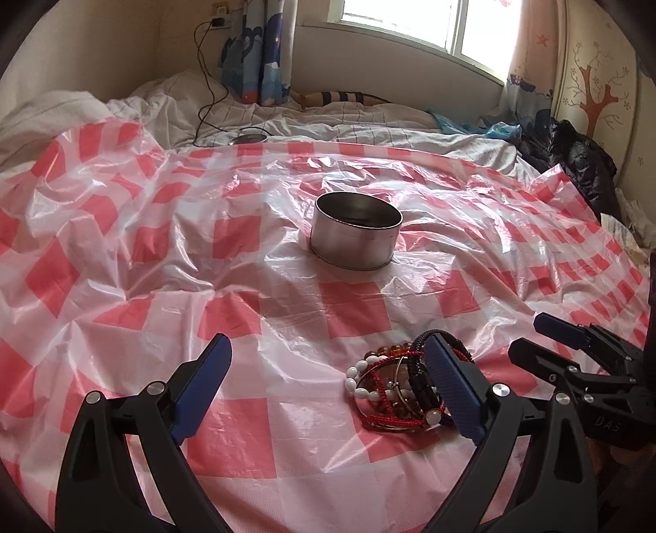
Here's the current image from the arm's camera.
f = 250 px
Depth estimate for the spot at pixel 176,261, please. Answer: 23.6 cm
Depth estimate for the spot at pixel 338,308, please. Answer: 21.9 cm
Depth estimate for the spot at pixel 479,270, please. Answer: 26.5 cm
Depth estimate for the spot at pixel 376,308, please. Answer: 22.3 cm
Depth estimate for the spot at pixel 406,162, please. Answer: 52.2 cm
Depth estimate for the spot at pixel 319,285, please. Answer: 23.3 cm
